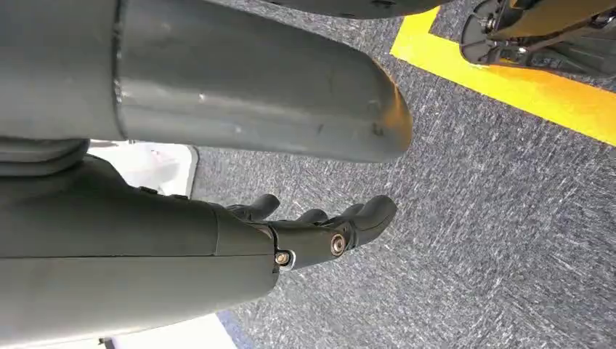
Input: Which lies at a shorter distance from the camera: the spot at (550, 304) or the spot at (555, 24)?
Output: the spot at (555, 24)
Input: Camera-wise, the spot at (452, 257) or the spot at (348, 265), which is closer?
Output: the spot at (452, 257)
Input: Report the point-to-point distance between the spot at (348, 265) and the spot at (518, 297).
Output: about 0.332 m
Input: Along the camera's viewing axis, how much farther is the spot at (433, 270) than the spot at (518, 297)?
Output: about 0.093 m
Input: depth from camera for the spot at (350, 282)
Output: about 0.717 m
